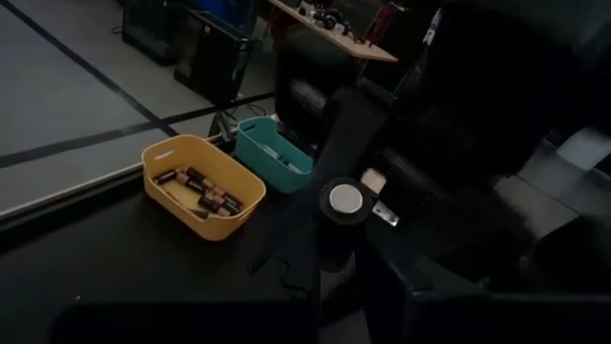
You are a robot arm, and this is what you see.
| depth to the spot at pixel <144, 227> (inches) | 14.9 |
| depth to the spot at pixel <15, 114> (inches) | 60.4 |
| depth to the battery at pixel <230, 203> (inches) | 17.6 |
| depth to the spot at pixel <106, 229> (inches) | 14.0 |
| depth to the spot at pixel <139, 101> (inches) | 79.7 |
